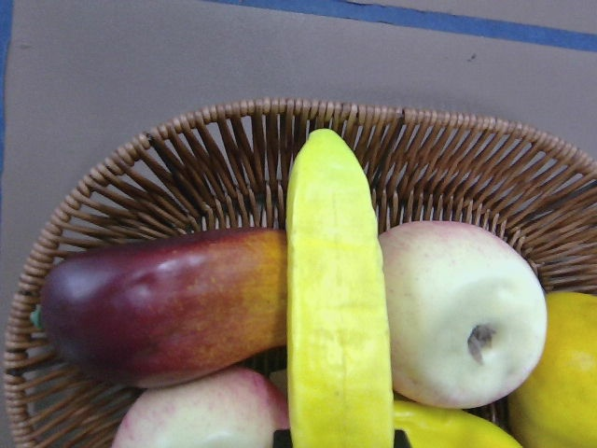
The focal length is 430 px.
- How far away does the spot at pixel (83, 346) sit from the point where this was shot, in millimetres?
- 165 millimetres.
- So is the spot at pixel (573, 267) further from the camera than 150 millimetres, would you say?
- Yep.
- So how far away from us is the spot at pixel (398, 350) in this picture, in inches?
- 6.4 inches.
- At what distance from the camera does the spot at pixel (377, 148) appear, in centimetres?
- 20.0 centimetres.
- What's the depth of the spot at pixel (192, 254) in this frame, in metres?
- 0.168 metres.
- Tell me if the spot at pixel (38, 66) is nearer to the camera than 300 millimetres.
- Yep.
